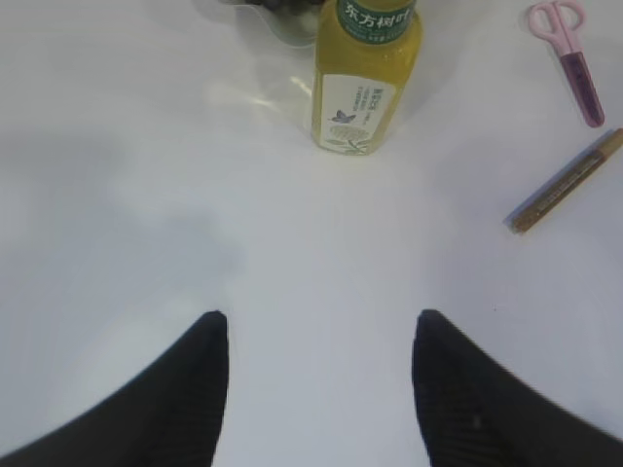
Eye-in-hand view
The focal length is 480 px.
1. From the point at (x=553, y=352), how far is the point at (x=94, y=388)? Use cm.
~34.5 cm
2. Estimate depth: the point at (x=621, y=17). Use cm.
~43.8 cm
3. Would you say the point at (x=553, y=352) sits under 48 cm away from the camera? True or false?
True
